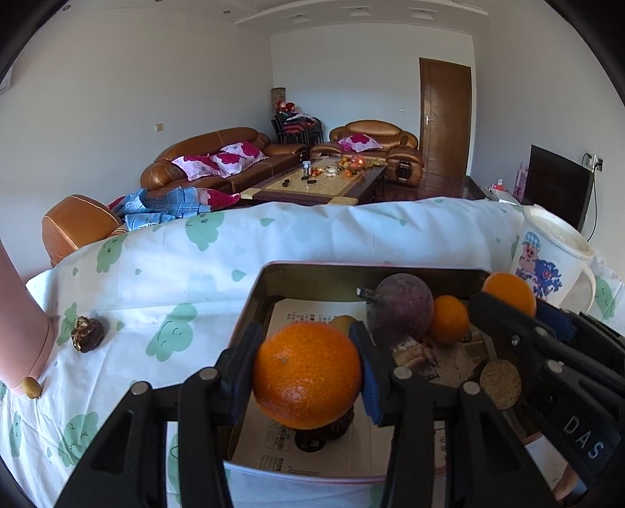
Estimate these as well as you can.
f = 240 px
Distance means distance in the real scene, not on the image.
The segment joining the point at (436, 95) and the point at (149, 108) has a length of 409 cm.
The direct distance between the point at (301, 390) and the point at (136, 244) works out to 25 cm.
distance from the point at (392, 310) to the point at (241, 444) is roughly 13 cm
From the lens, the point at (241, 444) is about 12 cm away.
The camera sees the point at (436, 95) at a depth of 269 cm.
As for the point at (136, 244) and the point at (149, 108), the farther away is the point at (149, 108).
